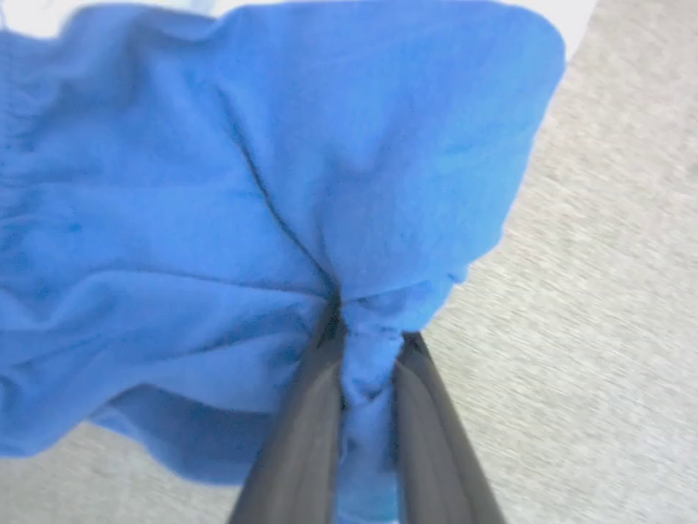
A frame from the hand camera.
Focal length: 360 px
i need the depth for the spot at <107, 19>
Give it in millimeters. Roughly 113 millimeters
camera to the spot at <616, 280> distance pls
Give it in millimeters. Roughly 128 millimeters
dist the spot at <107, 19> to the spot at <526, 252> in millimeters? Roughly 160 millimeters
